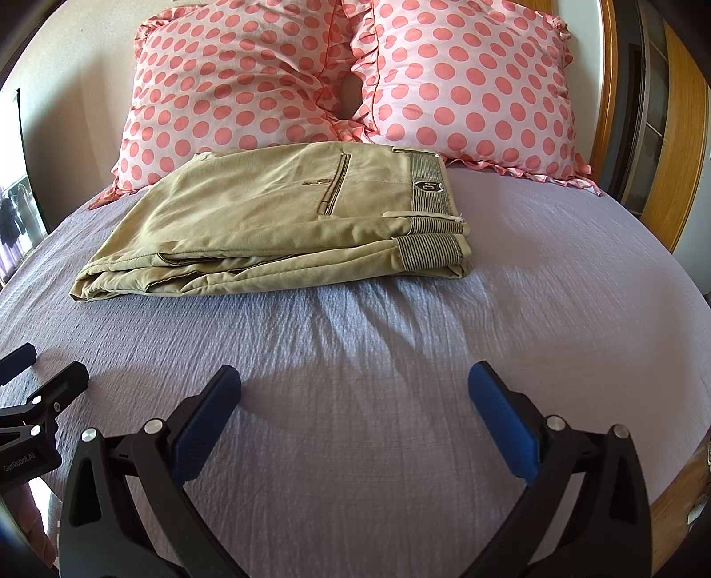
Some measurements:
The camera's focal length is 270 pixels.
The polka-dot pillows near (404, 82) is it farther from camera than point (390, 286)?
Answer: Yes
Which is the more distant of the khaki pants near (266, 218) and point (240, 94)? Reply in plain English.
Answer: Between the khaki pants near (266, 218) and point (240, 94), the object deeper in the scene is point (240, 94).
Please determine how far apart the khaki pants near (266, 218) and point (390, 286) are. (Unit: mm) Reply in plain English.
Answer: The distance from the khaki pants near (266, 218) to point (390, 286) is 99 mm.
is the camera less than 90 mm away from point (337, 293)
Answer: No
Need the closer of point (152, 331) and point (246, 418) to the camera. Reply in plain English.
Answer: Point (152, 331) and point (246, 418) differ in depth, and the closer of them is point (246, 418).
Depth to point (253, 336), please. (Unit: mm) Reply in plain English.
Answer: Looking through the camera, point (253, 336) is about 134 mm away.
